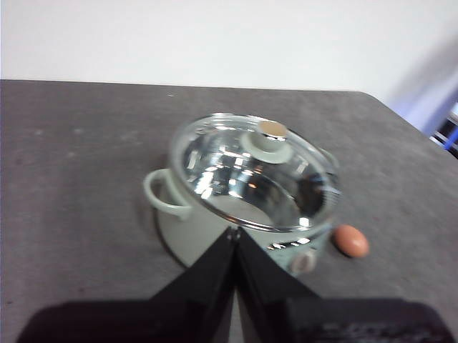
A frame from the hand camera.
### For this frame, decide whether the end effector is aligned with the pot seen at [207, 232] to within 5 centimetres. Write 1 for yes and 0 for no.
0

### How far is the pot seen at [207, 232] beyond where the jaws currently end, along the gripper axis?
20.0 centimetres or so.

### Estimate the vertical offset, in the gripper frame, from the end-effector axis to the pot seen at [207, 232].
You'd move 11.8 centimetres down.

